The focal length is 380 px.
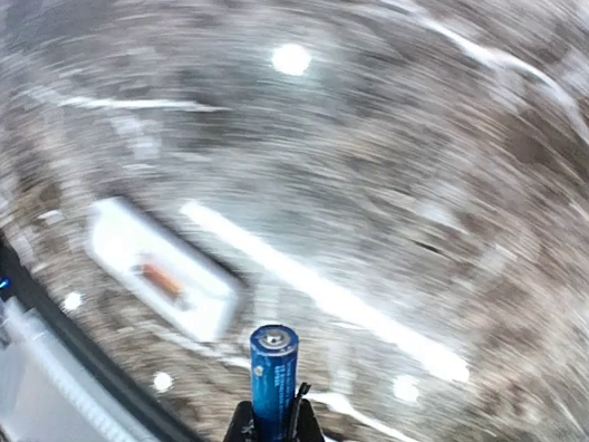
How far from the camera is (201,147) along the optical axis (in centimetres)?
23.6

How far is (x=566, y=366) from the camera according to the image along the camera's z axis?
0.165 metres

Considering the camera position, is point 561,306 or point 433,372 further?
point 433,372

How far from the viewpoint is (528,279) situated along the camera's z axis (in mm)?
171

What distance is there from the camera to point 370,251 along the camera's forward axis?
203 mm

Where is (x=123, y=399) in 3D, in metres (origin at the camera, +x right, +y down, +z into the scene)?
(-0.164, 0.174, 0.318)

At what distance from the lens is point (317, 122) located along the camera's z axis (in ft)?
0.668

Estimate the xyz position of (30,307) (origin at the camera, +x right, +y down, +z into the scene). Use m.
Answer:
(-0.311, 0.103, 0.369)

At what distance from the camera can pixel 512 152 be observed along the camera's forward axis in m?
0.165

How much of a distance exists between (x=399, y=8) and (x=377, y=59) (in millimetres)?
32

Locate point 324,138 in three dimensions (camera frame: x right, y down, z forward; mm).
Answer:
(16, -44, 204)

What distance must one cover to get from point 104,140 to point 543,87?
0.299 meters

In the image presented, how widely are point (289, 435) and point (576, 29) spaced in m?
0.213

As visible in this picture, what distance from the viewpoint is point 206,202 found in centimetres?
24.0

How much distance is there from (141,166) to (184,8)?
0.386 ft

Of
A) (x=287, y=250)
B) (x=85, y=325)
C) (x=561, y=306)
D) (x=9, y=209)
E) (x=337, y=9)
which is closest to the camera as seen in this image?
(x=561, y=306)

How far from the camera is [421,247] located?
19.2cm

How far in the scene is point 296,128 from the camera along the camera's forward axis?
20.9cm

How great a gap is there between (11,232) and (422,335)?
1.446 ft

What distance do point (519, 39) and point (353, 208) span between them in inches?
4.98

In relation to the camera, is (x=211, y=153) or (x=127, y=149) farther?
(x=127, y=149)

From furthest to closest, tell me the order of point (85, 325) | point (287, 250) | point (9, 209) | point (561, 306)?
1. point (9, 209)
2. point (85, 325)
3. point (287, 250)
4. point (561, 306)

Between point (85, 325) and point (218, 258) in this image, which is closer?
point (218, 258)
